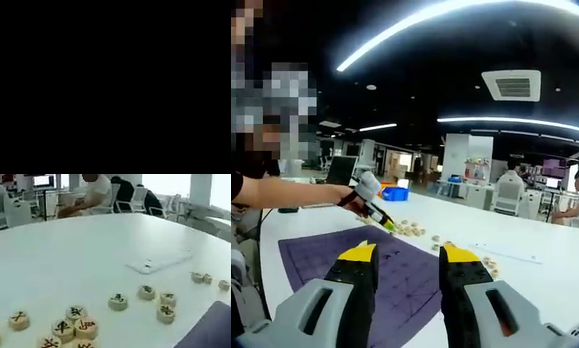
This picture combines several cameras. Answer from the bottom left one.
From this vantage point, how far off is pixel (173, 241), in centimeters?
about 61.8 centimeters
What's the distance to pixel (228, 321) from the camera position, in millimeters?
about 243 millimeters
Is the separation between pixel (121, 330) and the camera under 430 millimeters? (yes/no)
yes
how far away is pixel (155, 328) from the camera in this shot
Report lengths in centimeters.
about 21.7 centimeters
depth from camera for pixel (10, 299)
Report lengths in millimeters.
about 241 millimeters
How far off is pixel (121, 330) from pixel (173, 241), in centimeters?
about 47.7 centimeters
